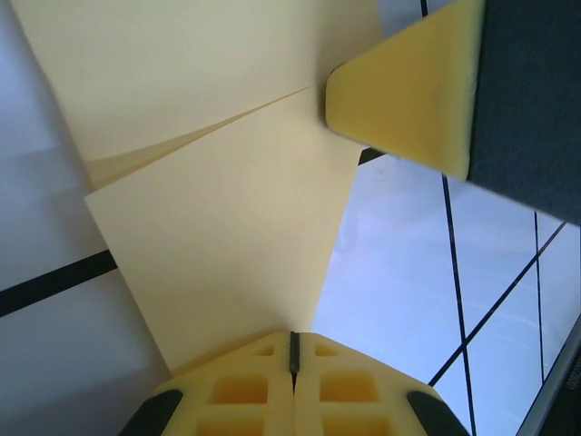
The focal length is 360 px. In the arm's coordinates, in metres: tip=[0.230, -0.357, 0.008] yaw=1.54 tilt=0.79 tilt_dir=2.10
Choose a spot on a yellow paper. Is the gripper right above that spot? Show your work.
Yellow paper: pixel (219, 232)
Spot straight below the gripper: (286, 346)
Offset right in the image ≈ -0.020 m
Offset up in the image ≈ 0.032 m
Image right, in the arm's axes = (cos(yaw), sin(yaw)) = (cos(1.54), sin(1.54)) = (0.031, 1.000)
Image up, in the arm's axes = (-sin(yaw), cos(yaw)) = (-1.000, 0.031)
Move = offset right · image right + offset up · image up = -0.020 · (0.031, 1.000) + 0.032 · (-1.000, 0.031) = (-0.033, -0.019) m
Goal = tip + move = (0.230, -0.357) + (-0.033, -0.019) = (0.197, -0.376) m
Distance to move = √((-0.033)² + (-0.019)²) = 0.038 m
Lined up (within 0.02 m)? 0.038 ≥ 0.02, so no
